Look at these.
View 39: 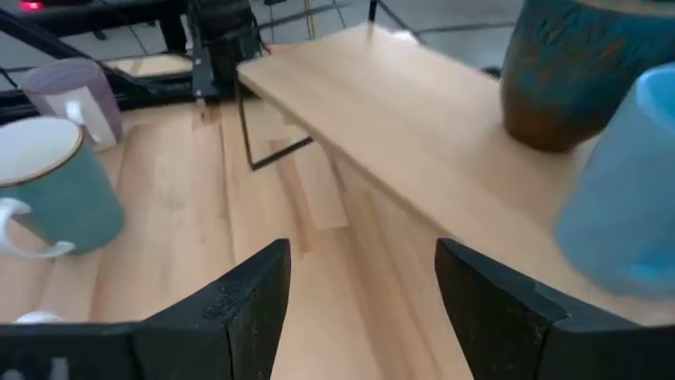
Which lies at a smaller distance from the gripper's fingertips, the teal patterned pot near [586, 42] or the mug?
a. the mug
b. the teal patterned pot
b
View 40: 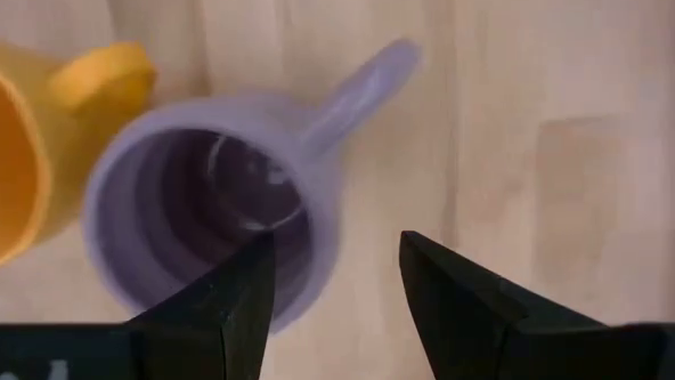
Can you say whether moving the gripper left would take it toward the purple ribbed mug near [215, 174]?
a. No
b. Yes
b
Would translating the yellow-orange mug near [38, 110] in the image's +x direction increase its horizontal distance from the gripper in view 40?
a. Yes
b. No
b
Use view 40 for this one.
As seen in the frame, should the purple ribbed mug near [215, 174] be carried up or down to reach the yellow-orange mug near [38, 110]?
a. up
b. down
a
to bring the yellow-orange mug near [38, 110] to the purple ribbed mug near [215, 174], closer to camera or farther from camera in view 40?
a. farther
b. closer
a
